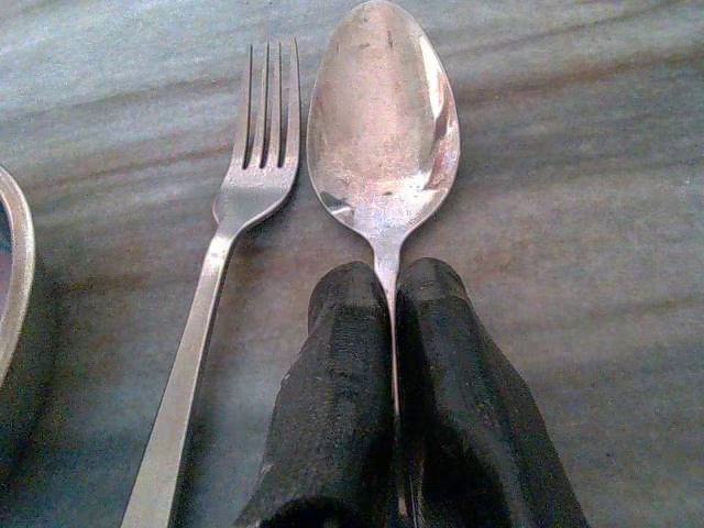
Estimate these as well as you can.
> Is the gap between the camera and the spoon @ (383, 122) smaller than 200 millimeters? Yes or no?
Yes.
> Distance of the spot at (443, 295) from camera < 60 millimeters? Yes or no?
No.
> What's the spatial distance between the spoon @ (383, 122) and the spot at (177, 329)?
About 78 millimeters.
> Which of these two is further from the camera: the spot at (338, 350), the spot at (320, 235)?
The spot at (320, 235).
